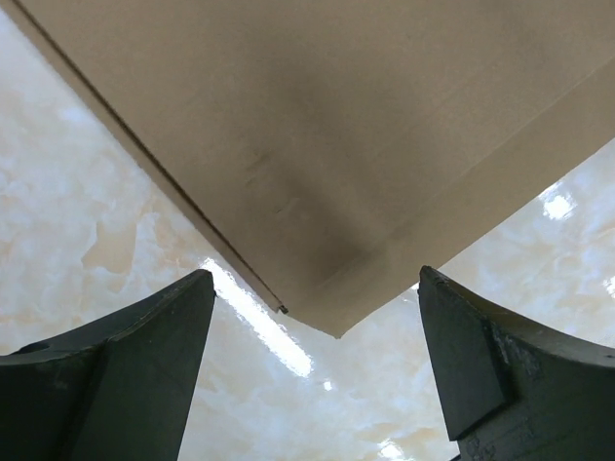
Of pixel <595, 349> and pixel <506, 292>, is the latter farther from the camera? True or false?

True.

Of pixel <472, 397> and pixel <519, 381>, is the latter farther from the camera? True or false?

False.

Tell me the distance from the viewpoint to pixel <284, 387>. Answer in m. Just the number.

0.241

Next, the distance between pixel <242, 288> and pixel <444, 441>. Answer in m. Just the number.

0.164

If I drew a straight line from pixel <519, 381> to pixel <506, 292>, how long would it be? Answer in m. Just the number.

0.166

need distance pixel <595, 349> to pixel <284, 387>
Answer in m. Just the number.

0.198

From where this photo was taken, how far away is pixel <444, 441>? Answer in m. Just the number.

0.243

Camera-to-pixel <242, 288> range? Answer in m. Just the number.

0.230

